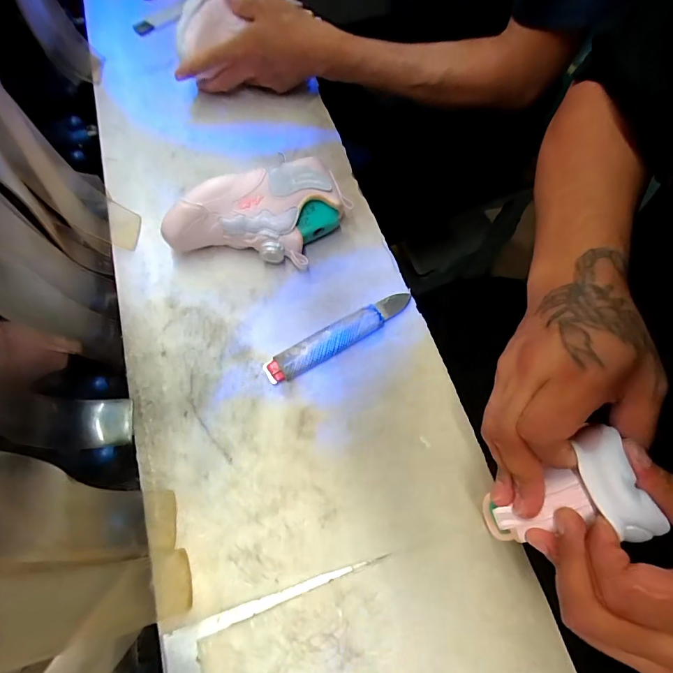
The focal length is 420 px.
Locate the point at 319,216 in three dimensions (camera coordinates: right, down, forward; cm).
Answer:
(-1.8, -12.6, 43.7)

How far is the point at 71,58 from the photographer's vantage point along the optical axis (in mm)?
549

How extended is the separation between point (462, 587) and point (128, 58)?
74.2 cm

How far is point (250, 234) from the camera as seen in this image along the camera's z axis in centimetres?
42.1

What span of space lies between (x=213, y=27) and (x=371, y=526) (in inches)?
22.58

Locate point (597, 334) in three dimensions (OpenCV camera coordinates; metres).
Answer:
(0.152, -0.001, 0.243)

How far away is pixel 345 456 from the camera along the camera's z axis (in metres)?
0.372

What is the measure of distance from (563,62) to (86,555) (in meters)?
0.625

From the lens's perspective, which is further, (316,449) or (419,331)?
(419,331)

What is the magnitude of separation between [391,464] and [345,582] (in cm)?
10.0

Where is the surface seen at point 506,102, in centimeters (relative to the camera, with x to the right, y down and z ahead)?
(19.8, -27.2, 48.5)

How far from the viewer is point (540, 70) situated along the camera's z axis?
45.4cm

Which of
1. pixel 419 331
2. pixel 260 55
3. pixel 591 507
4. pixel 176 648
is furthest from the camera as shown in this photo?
pixel 260 55

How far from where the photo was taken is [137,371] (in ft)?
1.310

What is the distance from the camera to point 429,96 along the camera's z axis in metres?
0.486

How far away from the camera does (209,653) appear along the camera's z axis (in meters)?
0.312

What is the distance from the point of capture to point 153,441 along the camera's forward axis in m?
0.372

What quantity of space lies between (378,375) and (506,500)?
165mm

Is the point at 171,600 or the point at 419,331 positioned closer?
the point at 171,600

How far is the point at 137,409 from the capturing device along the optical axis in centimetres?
38.3

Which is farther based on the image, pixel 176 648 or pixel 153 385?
pixel 153 385

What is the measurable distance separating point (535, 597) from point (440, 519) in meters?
0.090

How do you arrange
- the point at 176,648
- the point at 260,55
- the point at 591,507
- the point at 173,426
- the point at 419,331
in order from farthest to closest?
the point at 260,55 → the point at 419,331 → the point at 173,426 → the point at 176,648 → the point at 591,507
